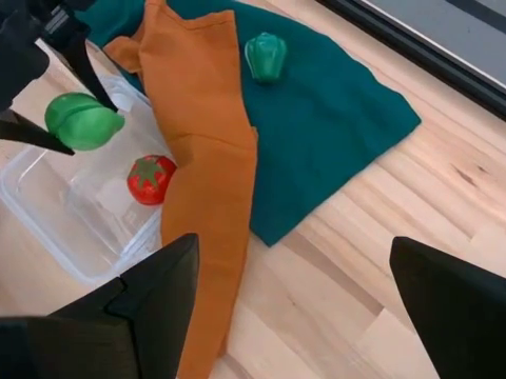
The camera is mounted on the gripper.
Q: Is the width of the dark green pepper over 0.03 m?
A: yes
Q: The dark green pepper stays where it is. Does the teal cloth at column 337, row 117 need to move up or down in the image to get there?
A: up
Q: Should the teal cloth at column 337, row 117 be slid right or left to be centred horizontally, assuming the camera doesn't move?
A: left
